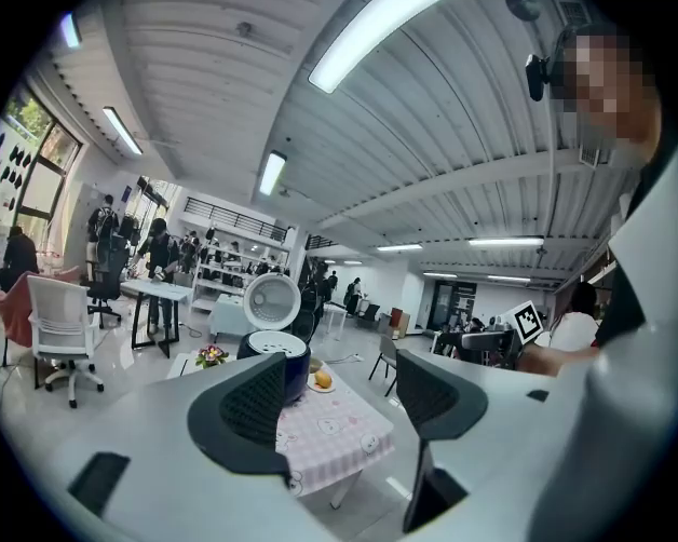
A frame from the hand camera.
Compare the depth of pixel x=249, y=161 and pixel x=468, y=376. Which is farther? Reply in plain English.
In this photo, of pixel x=249, y=161 and pixel x=468, y=376, the more distant one is pixel x=249, y=161.
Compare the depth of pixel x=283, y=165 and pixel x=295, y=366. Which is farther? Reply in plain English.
In this photo, of pixel x=283, y=165 and pixel x=295, y=366, the more distant one is pixel x=283, y=165.
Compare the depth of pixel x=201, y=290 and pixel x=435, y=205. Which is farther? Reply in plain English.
In this photo, of pixel x=201, y=290 and pixel x=435, y=205, the more distant one is pixel x=201, y=290.
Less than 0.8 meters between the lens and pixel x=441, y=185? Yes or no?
No
